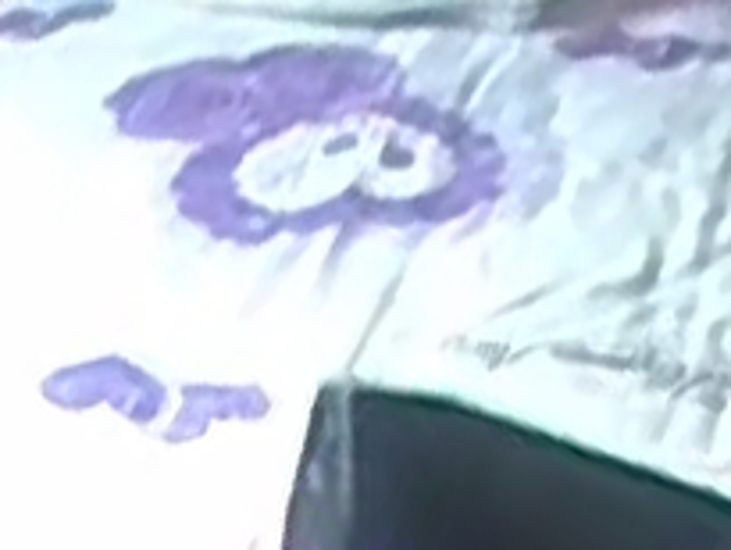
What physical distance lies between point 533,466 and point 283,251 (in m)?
1.234

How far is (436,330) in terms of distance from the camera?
1.491 metres

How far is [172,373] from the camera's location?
1487 mm

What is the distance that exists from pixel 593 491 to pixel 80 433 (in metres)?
1.091

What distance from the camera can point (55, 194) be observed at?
5.524 ft

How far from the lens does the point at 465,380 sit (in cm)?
149.5

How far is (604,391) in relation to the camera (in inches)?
55.04

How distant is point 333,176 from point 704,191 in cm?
25.3

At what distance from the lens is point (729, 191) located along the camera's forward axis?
5.212 feet

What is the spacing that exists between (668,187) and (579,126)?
0.116 metres

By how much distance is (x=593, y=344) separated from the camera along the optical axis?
1.441 meters

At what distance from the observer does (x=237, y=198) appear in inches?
63.75

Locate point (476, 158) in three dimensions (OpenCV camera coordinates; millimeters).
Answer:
(79, -83, 1671)

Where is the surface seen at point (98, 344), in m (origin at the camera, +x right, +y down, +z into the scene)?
(-0.173, 0.045, 1.496)

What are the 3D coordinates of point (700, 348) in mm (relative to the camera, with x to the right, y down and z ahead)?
(212, 46, 1481)

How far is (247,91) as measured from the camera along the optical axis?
175.5cm

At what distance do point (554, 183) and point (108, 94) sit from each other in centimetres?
38.2

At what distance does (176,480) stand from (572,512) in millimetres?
1022
